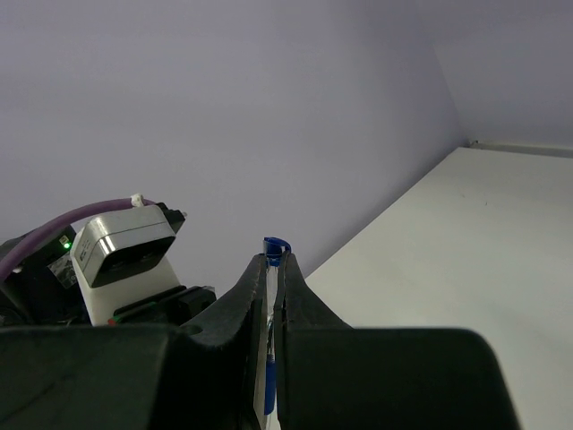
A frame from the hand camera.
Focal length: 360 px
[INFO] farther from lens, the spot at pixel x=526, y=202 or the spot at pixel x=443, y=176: the spot at pixel x=443, y=176
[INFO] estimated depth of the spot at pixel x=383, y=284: 0.581 m
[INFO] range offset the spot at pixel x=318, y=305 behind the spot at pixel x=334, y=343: 0.058 m
